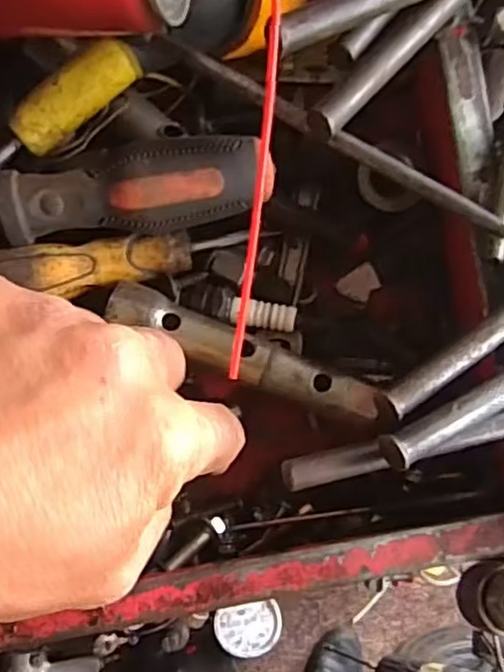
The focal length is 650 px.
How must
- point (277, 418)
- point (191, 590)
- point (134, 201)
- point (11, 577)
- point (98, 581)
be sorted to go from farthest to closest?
point (277, 418), point (134, 201), point (191, 590), point (98, 581), point (11, 577)

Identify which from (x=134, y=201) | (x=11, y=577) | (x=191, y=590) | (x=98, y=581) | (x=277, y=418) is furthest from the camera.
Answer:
(x=277, y=418)

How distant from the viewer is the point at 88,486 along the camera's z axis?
16.0 centimetres

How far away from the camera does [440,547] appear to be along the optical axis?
206mm

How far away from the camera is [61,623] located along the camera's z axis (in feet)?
0.646

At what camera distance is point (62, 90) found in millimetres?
232

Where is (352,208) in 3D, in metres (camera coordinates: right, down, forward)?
(0.040, -0.049, 0.269)

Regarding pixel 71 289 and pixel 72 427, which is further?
pixel 71 289

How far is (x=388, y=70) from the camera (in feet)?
0.666

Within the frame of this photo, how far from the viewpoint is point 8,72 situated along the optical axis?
28.1 cm

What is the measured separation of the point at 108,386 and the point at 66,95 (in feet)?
0.383

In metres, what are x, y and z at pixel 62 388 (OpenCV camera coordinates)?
(-0.049, 0.014, 0.166)

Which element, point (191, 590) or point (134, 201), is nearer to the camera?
point (191, 590)

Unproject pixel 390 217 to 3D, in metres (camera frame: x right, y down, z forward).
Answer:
(0.055, -0.045, 0.267)

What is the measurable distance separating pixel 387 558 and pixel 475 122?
0.476 feet

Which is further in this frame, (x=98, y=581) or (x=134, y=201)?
(x=134, y=201)

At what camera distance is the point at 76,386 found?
167 mm

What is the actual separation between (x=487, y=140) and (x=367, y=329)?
80mm

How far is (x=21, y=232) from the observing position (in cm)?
22.6

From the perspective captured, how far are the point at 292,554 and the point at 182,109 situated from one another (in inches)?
7.08

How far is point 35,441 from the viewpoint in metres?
0.158

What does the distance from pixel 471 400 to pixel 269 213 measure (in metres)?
0.113

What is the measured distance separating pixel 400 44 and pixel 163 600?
185mm
